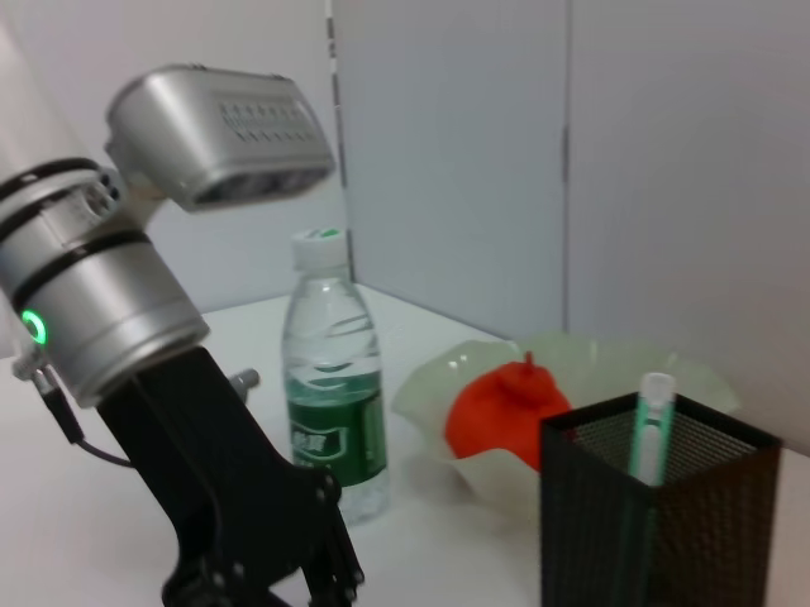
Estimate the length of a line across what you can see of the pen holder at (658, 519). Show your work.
True size ~ 9.6 cm
Edge pixels: (542, 500), (776, 500)
Size in the image = 776 - 542 = 234 px
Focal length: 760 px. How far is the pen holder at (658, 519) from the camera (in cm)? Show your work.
Distance = focal length * true size / size in the image = 760 * 9.6 / 234 = 31.2 cm
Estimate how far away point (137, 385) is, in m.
0.277
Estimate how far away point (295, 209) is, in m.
0.973
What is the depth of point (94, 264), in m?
0.284
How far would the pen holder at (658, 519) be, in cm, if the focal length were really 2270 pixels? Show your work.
Distance = focal length * true size / size in the image = 2270 * 9.6 / 234 = 93.1 cm
